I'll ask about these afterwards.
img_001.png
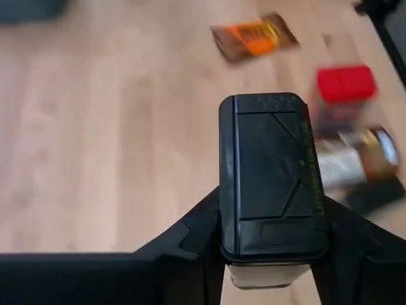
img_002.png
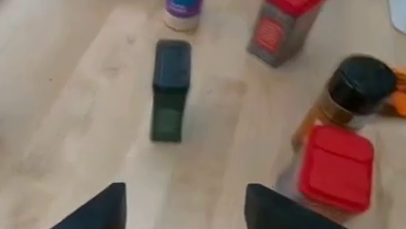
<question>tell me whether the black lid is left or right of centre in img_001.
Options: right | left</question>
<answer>right</answer>
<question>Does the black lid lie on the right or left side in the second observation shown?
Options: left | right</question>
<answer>right</answer>
